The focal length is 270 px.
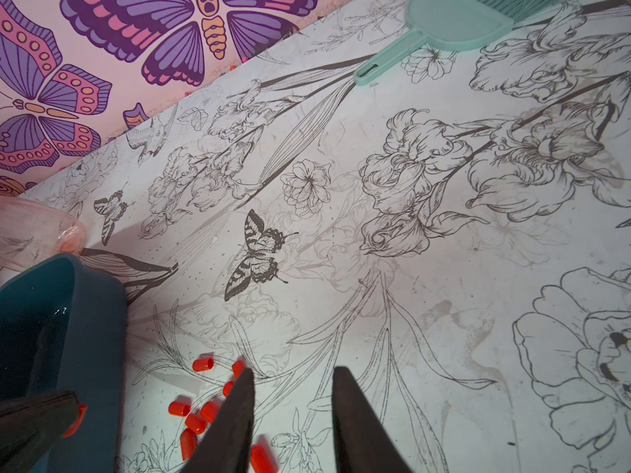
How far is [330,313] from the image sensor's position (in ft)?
0.71

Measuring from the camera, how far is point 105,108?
42.7 cm

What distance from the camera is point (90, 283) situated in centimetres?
24.1

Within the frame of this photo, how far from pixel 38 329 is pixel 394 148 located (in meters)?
0.46

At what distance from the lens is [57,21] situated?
12.73 inches

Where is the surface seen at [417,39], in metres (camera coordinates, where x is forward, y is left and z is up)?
(0.293, -0.108, 0.198)

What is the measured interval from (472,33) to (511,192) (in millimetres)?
165

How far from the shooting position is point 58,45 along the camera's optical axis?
1.122 ft

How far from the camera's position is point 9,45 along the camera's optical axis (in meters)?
0.33

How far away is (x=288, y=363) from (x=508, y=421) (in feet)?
0.46

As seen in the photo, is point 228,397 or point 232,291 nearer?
point 228,397

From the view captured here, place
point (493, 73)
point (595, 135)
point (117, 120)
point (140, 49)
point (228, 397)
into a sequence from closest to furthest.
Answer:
1. point (228, 397)
2. point (595, 135)
3. point (493, 73)
4. point (140, 49)
5. point (117, 120)

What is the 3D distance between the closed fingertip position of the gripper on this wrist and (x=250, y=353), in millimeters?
146

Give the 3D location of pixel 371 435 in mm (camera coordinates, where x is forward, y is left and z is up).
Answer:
(67, -13, -45)

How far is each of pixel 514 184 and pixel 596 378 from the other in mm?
121

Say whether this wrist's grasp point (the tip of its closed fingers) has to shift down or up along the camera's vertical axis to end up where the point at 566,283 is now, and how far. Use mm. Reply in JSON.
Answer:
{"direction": "up", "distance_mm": 21}

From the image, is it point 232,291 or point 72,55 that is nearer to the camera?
point 232,291

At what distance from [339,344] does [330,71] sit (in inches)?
11.37

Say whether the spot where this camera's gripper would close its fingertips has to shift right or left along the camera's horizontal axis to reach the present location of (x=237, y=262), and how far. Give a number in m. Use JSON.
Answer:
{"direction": "left", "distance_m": 0.072}

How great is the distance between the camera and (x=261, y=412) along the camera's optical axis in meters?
0.21

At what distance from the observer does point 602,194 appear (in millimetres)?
195

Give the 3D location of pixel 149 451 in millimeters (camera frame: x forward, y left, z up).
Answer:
(221, 144, -173)

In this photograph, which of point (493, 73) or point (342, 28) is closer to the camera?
point (493, 73)

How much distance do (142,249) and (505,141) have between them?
1.271 ft

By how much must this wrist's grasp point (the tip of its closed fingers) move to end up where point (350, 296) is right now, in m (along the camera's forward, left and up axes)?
(0.123, -0.035, 0.004)

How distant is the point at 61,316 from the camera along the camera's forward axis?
0.31m

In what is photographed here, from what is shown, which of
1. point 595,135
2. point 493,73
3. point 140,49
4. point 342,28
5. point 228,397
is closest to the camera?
point 228,397
